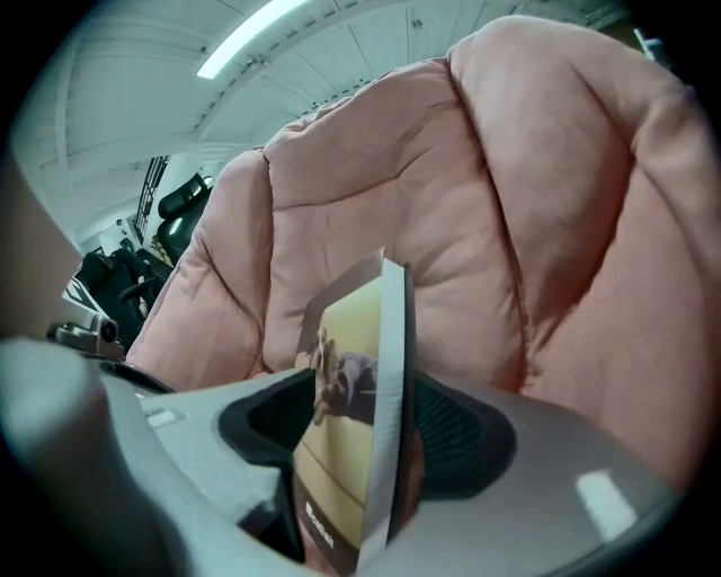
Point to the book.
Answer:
(362, 417)

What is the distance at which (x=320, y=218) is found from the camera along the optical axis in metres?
0.241

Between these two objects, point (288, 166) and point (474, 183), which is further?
point (288, 166)

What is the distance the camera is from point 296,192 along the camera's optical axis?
0.812ft

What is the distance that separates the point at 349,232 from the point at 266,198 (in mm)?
215

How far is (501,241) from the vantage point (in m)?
0.118

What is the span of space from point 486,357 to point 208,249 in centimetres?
42.5

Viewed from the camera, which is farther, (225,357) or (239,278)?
(239,278)

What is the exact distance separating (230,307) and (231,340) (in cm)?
5.8

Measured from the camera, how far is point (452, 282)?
5.39 inches

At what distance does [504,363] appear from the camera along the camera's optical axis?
10.5 centimetres

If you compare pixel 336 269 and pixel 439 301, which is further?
pixel 336 269

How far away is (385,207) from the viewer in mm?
194

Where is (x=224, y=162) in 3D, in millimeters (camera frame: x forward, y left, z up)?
(2669, 3099, 2830)

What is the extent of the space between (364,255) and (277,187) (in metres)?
0.220

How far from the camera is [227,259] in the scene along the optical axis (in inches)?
10.09

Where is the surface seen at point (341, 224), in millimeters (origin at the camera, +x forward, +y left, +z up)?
(224, 28, 87)

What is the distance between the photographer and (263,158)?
0.940 feet
